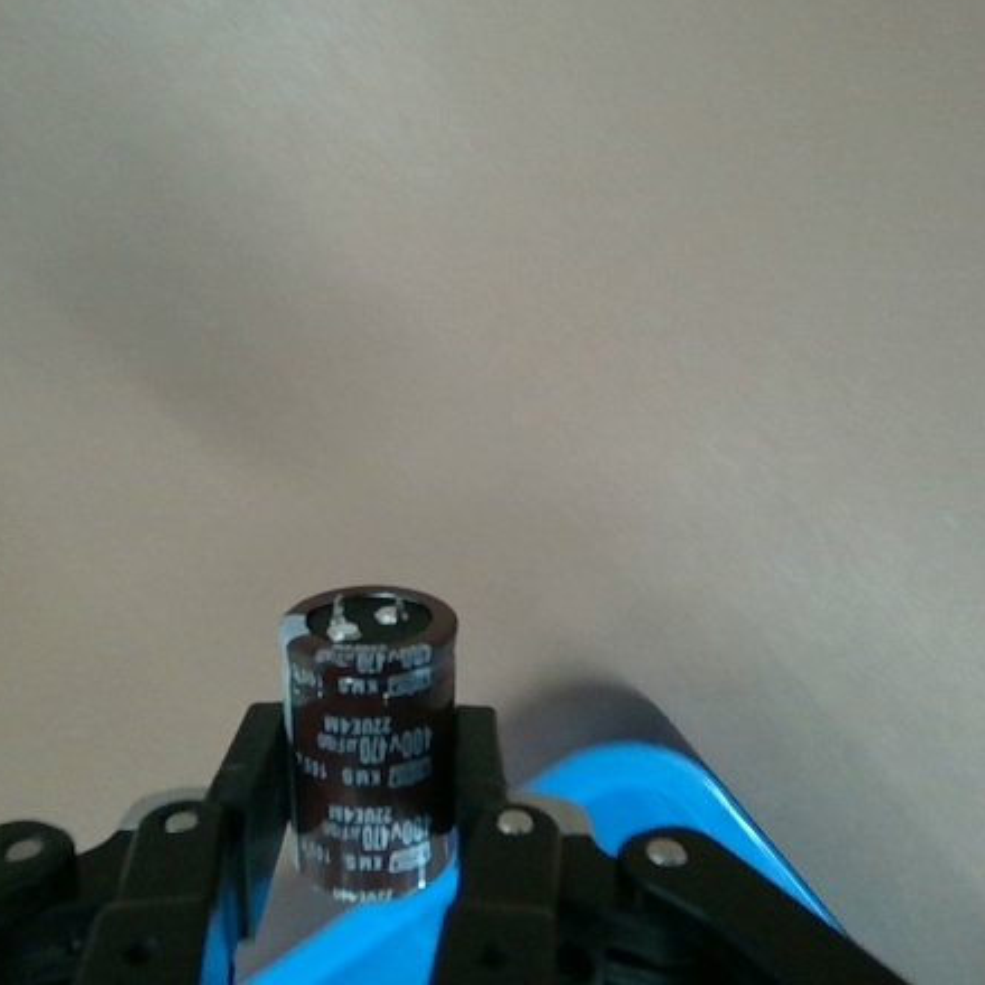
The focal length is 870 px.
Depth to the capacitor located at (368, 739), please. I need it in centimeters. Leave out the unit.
14.2
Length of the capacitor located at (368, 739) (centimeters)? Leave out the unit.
5.4
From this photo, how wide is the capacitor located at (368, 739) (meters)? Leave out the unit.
0.028
